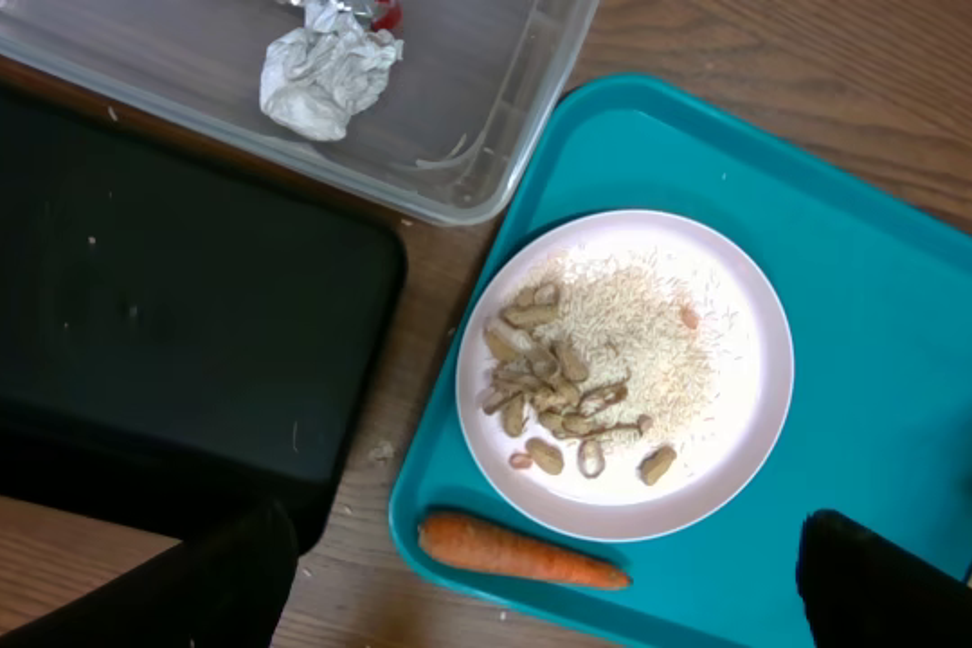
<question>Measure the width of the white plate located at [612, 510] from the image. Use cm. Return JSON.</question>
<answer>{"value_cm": 18.6}</answer>
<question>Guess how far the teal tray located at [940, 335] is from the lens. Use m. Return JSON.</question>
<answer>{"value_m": 0.354}</answer>
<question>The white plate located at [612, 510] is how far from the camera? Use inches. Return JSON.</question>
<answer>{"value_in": 13.4}</answer>
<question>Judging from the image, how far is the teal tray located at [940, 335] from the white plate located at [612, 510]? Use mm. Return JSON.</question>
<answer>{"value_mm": 226}</answer>
